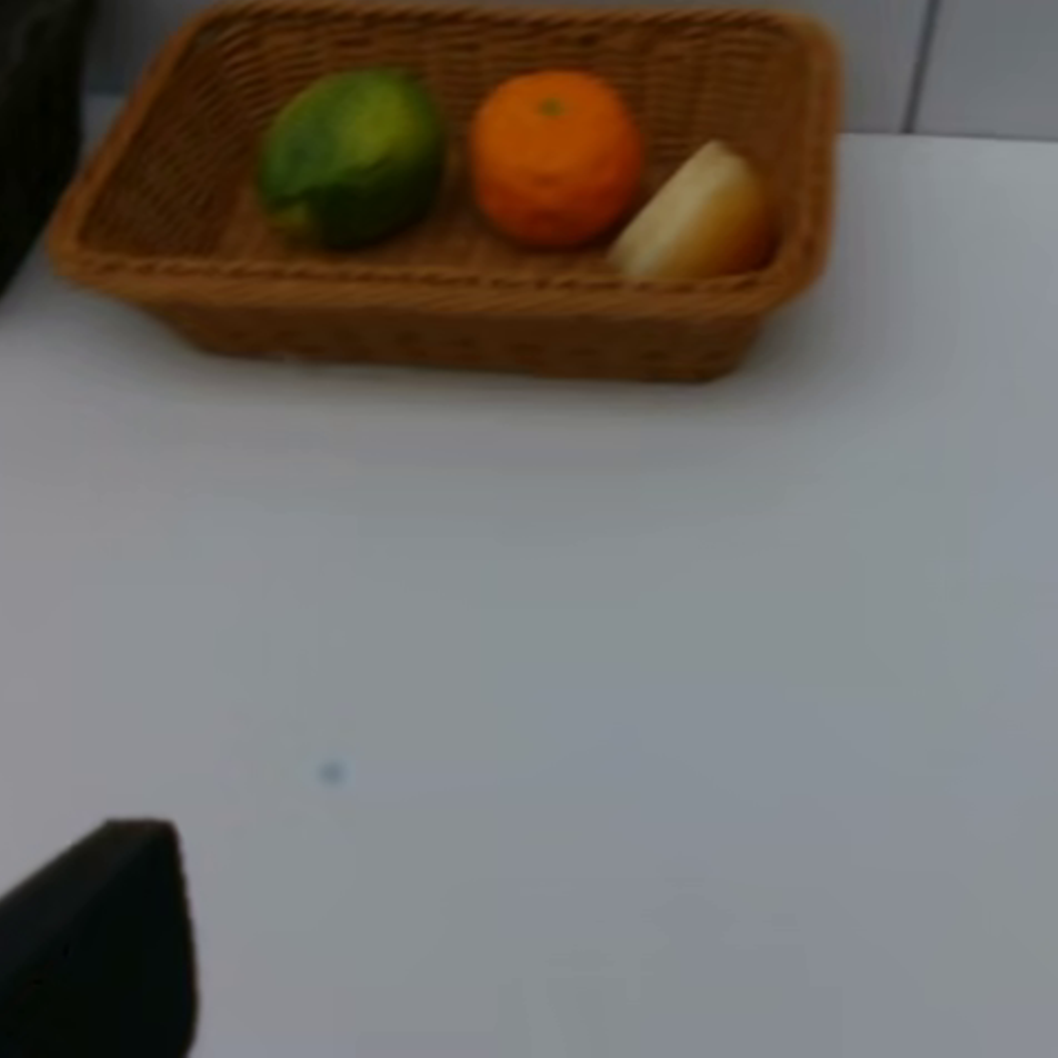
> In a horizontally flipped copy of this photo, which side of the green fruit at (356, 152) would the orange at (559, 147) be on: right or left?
left
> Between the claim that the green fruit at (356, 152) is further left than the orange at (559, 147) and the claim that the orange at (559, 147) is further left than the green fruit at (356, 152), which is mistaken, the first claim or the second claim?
the second claim
